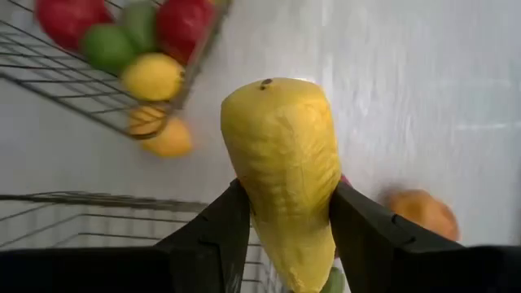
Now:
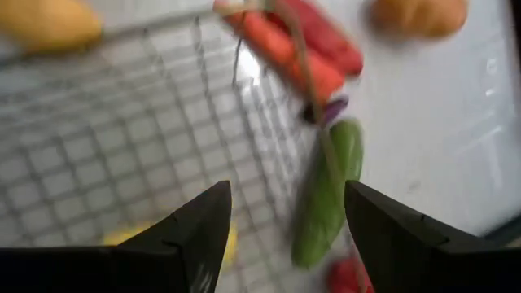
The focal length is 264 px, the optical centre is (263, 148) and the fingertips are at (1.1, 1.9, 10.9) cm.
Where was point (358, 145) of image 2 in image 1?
[339, 289]
